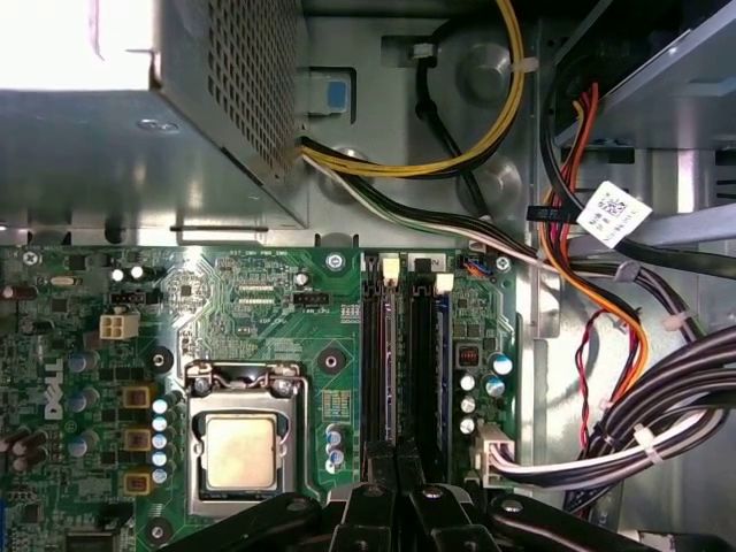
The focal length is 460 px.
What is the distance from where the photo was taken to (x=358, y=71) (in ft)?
0.684

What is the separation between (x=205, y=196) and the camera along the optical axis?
0.425ft

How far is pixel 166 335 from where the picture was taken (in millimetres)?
197

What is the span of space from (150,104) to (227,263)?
0.142 metres

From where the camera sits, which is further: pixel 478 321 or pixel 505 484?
pixel 478 321

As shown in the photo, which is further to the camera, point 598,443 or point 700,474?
point 700,474

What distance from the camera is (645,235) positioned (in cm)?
12.3

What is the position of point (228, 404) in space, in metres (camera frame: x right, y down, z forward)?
(-0.058, 0.052, 0.191)

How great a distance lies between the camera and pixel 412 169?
0.173 meters

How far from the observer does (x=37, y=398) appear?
0.196 m

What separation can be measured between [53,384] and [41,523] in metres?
0.060

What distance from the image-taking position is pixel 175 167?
9.6cm

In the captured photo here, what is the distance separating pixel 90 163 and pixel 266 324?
0.113 m

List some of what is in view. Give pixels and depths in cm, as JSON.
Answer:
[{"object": "green motherboard", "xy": [230, 299], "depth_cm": 19.7}, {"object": "processor socket", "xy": [242, 443], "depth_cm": 19.1}]

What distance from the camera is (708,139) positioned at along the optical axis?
19.0 cm

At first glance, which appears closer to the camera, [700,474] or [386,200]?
[386,200]

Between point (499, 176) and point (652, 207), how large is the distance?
71mm

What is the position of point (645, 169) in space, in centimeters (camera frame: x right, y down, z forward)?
(12.6, -5.0, 20.4)
